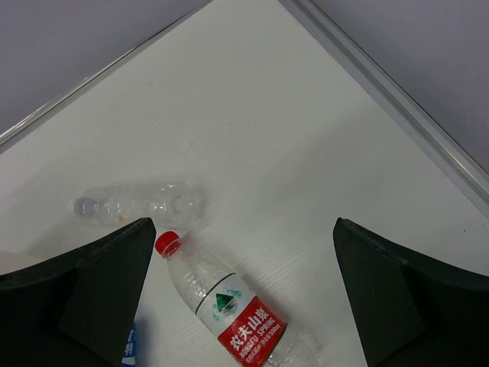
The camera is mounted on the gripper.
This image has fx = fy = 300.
(1) right or left: where does the red cap at [169, 238] have to go to get to the red-labelled bottle?
Solution: Right
(2) To land on the red cap at [169, 238], should the red-labelled bottle move up or down on screen?
Solution: Up
